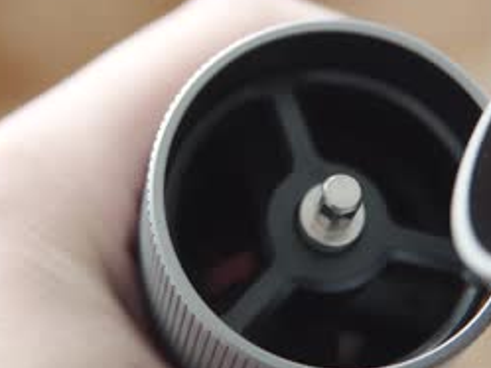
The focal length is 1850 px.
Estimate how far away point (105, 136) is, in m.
0.32
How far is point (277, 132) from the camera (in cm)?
28.9
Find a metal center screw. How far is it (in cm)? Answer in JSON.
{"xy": [332, 213], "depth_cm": 26.9}
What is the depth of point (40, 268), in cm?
30.9
